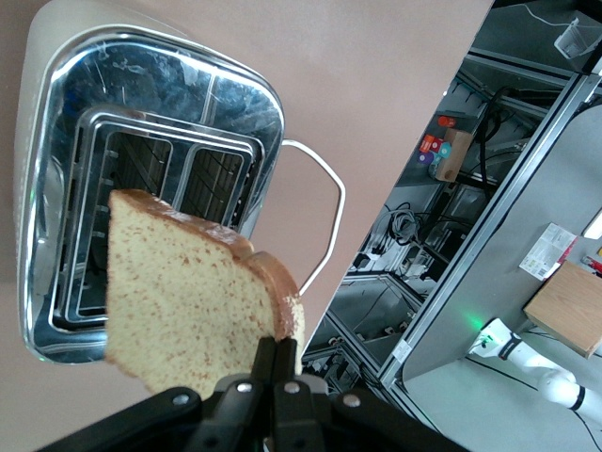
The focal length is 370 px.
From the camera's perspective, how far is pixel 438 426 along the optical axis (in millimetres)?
1353

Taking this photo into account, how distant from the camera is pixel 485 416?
145.6 centimetres

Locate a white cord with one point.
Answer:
(340, 200)

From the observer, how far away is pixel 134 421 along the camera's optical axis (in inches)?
3.89

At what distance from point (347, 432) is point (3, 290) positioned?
0.446 meters

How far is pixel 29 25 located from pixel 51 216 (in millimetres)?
192

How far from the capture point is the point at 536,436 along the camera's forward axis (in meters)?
1.429

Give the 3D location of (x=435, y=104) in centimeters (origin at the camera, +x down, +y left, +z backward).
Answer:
(-20.9, -22.5, -61.8)

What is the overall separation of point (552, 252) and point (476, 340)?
1.823 ft

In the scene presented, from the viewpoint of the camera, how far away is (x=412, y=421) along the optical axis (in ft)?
0.328

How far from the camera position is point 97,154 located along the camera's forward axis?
20.4 centimetres

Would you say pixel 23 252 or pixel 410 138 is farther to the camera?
pixel 410 138

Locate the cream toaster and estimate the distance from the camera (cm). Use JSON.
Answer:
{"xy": [56, 123], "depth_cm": 18.7}

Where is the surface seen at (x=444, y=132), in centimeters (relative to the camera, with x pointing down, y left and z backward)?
(-45.7, -67.7, -173.9)

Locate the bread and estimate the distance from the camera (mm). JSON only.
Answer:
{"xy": [198, 301], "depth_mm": 181}

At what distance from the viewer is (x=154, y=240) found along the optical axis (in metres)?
0.191

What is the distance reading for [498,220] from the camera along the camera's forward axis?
1108 mm

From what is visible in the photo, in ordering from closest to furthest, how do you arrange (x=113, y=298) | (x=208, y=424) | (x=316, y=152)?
(x=208, y=424), (x=113, y=298), (x=316, y=152)

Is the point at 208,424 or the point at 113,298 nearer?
the point at 208,424

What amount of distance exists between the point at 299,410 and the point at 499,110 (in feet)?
7.102
